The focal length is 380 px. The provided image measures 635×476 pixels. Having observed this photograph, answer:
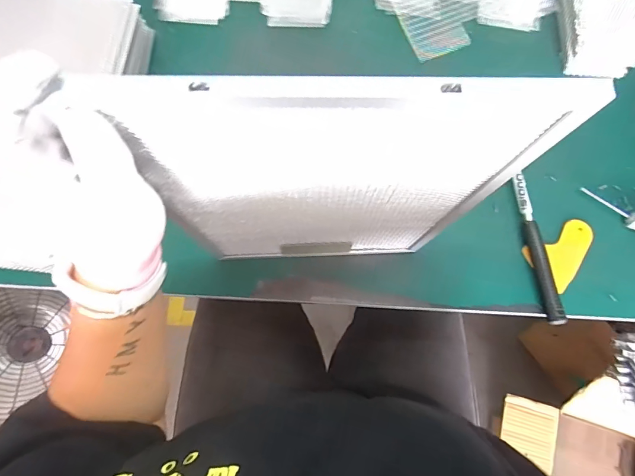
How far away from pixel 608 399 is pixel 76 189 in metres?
0.865

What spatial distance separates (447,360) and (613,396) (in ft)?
1.039

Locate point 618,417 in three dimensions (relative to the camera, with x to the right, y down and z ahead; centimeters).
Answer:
(51.9, 31.0, 65.1)

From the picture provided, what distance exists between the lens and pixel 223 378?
558 millimetres

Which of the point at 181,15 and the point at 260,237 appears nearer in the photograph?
the point at 260,237

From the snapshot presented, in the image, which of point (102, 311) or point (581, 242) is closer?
point (102, 311)

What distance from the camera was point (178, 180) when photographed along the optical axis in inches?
10.64

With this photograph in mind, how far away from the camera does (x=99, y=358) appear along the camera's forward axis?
0.961ft

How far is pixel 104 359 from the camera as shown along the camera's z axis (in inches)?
11.53

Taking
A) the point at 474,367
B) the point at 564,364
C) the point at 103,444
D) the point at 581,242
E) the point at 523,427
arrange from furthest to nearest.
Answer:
1. the point at 474,367
2. the point at 564,364
3. the point at 523,427
4. the point at 581,242
5. the point at 103,444

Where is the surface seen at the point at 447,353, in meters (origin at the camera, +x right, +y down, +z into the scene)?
(0.216, 0.191, 0.625)

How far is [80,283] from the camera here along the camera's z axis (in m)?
0.262

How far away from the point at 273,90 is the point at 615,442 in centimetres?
125.2

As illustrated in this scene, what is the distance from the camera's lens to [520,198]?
51.1 cm

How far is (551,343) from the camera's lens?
1018 millimetres

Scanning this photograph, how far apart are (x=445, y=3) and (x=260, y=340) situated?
23.63 inches

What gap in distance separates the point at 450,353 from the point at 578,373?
1.820 feet

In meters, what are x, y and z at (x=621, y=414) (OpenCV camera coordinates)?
(0.516, 0.300, 0.641)

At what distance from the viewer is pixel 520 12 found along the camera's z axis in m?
0.586

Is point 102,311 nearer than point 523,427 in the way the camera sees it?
Yes

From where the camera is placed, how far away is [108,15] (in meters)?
0.455

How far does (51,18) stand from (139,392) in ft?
1.452

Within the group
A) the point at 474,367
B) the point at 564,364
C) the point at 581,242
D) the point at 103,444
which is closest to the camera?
the point at 103,444
